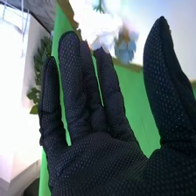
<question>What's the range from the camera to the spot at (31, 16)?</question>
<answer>1.9 meters</answer>
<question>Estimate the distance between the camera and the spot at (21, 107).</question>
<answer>1.9 meters</answer>
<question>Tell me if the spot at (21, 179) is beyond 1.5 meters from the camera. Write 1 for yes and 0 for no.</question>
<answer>1</answer>
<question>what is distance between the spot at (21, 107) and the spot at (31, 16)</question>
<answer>1.0 meters</answer>
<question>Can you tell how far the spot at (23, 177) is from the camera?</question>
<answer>2.2 meters</answer>
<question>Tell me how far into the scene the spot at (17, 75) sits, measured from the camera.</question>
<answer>1.9 meters</answer>
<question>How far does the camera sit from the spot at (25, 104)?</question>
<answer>2.0 meters</answer>
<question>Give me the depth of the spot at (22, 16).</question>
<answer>1.8 meters</answer>
